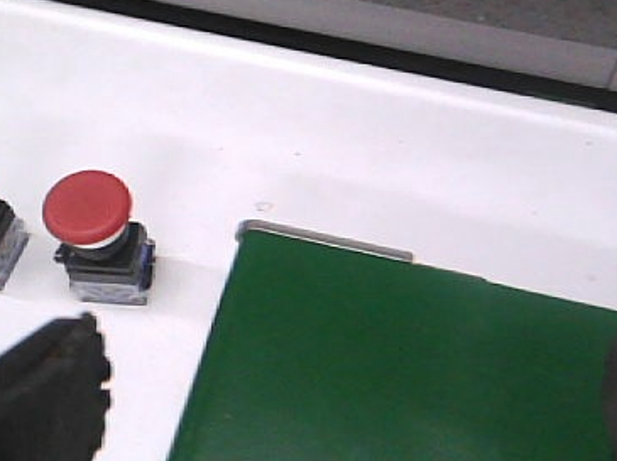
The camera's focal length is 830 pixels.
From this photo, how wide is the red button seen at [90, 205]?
Roughly 4 cm.

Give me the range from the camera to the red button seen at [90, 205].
Roughly 36 cm.

